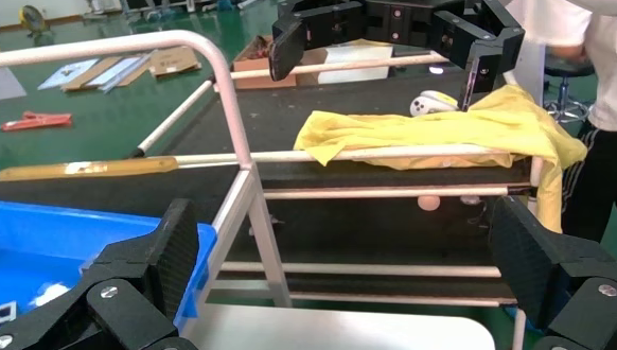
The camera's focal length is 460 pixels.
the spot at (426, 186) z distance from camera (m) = 1.04
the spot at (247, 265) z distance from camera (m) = 1.43
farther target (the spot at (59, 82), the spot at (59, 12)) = spot at (59, 12)
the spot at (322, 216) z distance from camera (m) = 1.66
